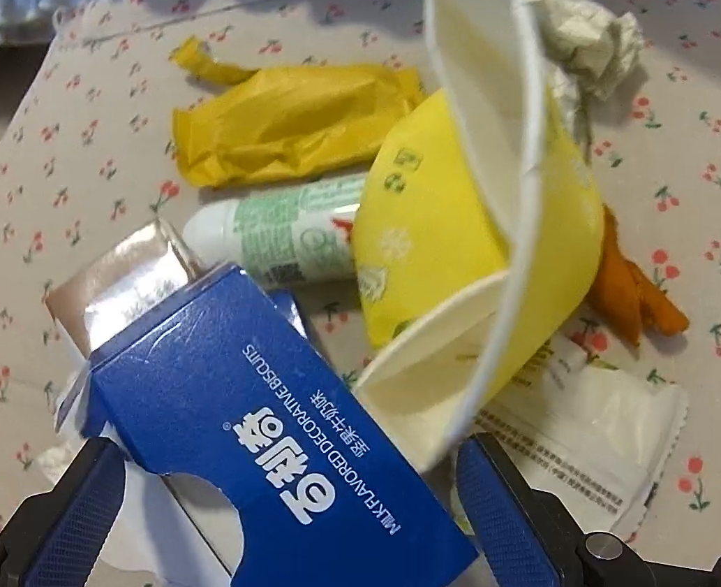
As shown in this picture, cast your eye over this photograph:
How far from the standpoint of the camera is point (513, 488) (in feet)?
0.29

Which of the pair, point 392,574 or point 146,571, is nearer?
point 392,574

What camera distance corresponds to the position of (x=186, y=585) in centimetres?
14.8

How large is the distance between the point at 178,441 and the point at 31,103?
324 millimetres

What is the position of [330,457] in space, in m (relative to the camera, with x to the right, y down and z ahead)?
(-0.006, 0.037, 0.107)

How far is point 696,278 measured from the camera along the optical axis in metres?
0.16

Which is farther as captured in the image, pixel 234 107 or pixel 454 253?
pixel 234 107

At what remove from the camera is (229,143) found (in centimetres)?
21.1

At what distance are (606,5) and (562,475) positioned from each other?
9.44 inches

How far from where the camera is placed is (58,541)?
6.7 centimetres

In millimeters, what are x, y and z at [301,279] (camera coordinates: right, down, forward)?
(-21, -5, 174)

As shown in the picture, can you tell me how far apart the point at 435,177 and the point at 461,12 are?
0.05m

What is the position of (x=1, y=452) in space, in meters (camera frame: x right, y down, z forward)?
(-0.182, 0.084, 0.196)

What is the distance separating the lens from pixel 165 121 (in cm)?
24.6

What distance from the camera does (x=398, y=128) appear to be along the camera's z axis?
0.15m

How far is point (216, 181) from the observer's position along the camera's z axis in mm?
208

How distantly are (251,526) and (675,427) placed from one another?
142 mm

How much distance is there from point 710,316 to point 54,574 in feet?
0.69

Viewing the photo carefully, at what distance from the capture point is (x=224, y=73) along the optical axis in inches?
9.20

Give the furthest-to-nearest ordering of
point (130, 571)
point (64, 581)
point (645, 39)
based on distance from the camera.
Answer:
point (645, 39)
point (130, 571)
point (64, 581)

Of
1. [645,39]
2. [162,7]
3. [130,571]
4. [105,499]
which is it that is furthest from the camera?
[162,7]

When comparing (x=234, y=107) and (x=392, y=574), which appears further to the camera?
(x=234, y=107)

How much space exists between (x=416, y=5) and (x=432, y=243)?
0.18 m
